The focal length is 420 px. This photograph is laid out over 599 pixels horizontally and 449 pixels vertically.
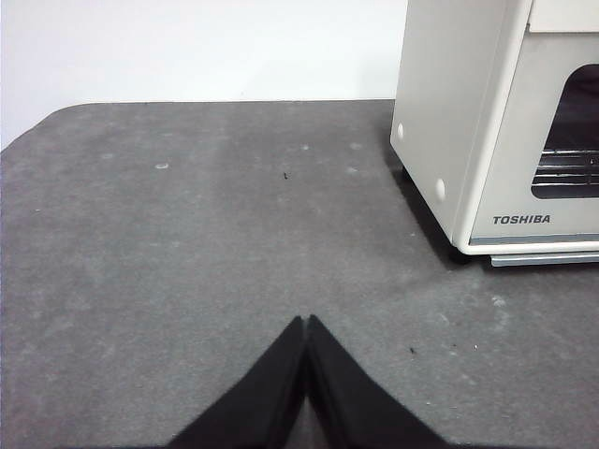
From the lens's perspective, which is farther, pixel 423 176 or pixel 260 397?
pixel 423 176

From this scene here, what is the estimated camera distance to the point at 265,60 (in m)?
0.683

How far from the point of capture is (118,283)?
322 millimetres

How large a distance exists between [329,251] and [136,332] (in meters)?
0.161

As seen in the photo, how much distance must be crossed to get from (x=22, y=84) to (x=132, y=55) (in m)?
0.182

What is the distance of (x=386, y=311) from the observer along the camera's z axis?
29.9 cm

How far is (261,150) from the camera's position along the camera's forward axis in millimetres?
543

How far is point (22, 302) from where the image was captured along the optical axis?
0.305 m

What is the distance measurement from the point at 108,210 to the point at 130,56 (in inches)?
14.27

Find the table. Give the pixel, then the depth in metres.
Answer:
(188, 235), 0.377 metres

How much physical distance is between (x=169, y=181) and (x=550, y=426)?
398 millimetres

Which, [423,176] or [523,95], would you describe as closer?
[523,95]

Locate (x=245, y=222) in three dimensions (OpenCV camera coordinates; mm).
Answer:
(-57, -3, 396)

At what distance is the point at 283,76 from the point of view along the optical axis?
0.700 meters

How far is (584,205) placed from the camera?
29.6cm

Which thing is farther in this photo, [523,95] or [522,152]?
[522,152]

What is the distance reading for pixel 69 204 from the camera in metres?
0.424

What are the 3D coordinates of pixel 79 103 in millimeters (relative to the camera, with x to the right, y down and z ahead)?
(-370, -199, 696)
